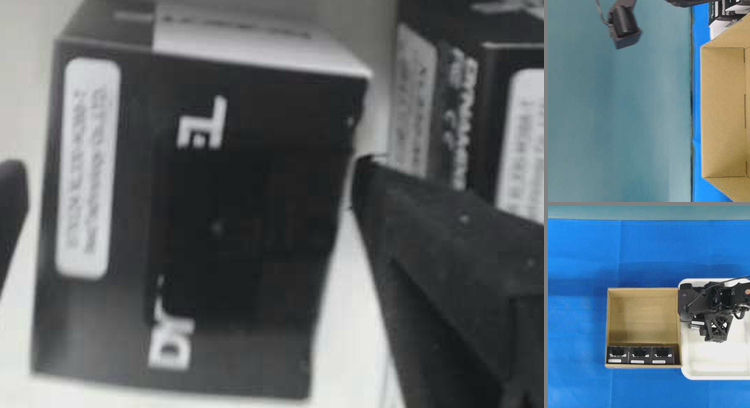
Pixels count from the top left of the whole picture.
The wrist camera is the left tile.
- What's the grasp width for the black box located at (196, 200) (cm)?
- 4.6 cm
- How long is the black box located at (196, 200), as best you can tell (cm)?
- 6.5 cm
